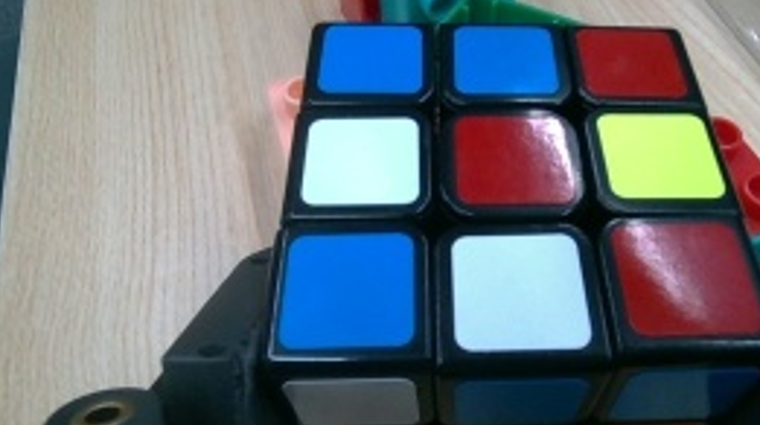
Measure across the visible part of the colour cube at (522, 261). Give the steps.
True size ≈ 5.5 cm
Edge pixels: (275, 261), (755, 261)
Apparent size = 755 − 275 = 480 px
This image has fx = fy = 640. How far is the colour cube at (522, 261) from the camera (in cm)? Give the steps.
Distance from the camera = focal length × true size ÷ apparent size = 640 × 5.5 ÷ 480 = 7.3 cm
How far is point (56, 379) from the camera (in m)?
0.12
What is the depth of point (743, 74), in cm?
17.4
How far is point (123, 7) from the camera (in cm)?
19.6
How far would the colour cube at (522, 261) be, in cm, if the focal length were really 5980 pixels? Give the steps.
Distance from the camera = focal length × true size ÷ apparent size = 5980 × 5.5 ÷ 480 = 68.5 cm
